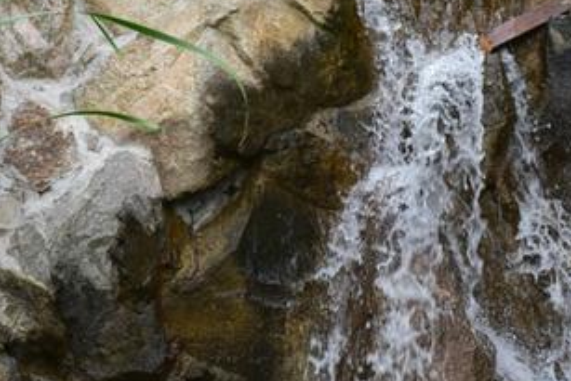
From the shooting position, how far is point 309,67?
24.8 feet

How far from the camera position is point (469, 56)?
8.14 m

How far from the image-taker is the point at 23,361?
20.4ft

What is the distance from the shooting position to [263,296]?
7.26m

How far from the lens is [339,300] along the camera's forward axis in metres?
7.41

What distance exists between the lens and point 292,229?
24.4ft

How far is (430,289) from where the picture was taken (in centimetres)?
743

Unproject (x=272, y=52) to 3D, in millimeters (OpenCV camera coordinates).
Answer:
(-70, -750, 7386)

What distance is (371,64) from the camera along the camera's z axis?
26.4 ft

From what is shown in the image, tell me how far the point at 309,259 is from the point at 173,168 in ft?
3.14

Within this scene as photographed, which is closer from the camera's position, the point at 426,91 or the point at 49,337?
the point at 49,337

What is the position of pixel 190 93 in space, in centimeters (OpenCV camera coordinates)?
(-49, -50, 709)

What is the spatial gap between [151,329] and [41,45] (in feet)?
5.44

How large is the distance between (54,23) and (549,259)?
3.03 m

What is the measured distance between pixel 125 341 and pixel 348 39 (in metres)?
2.26

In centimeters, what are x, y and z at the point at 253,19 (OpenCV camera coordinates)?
(-17, -94, 743)

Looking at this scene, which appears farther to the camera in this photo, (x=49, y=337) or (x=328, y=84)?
(x=328, y=84)

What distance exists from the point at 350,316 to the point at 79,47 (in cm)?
210

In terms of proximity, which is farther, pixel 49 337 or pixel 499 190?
pixel 499 190

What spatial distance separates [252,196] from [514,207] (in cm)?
156

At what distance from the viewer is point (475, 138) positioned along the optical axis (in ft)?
25.7
